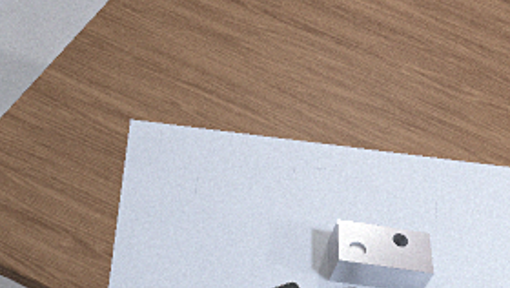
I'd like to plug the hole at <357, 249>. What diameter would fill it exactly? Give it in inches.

0.9

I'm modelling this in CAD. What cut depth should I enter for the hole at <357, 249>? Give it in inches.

0.2

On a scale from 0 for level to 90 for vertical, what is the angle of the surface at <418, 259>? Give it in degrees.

0

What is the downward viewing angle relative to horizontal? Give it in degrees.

48

